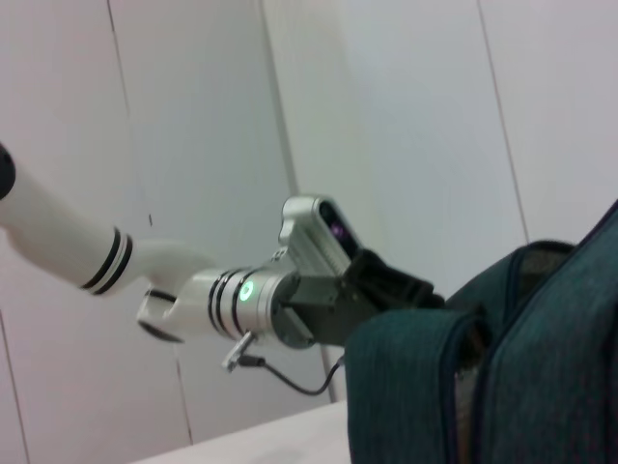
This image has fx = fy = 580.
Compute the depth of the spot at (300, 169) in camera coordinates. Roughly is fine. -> Estimated at 1.5m.
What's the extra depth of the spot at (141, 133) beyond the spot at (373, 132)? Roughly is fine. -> 0.4m, approximately.
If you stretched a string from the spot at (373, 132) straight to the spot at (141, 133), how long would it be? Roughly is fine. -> About 0.7m, straight-line.
